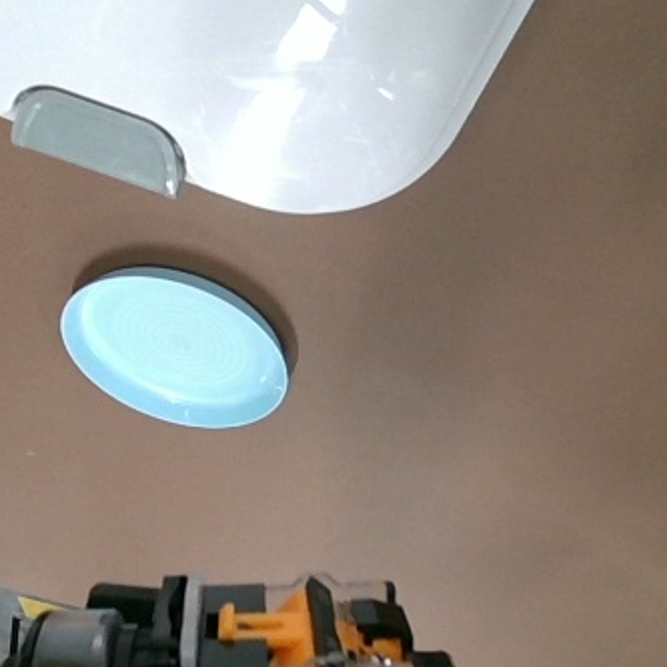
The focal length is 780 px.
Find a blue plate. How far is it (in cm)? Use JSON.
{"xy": [177, 347], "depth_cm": 63.2}
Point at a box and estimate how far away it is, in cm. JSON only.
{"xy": [237, 55], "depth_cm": 25.2}
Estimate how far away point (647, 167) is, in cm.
42.0
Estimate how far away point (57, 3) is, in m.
0.250
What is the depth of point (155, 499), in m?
0.881
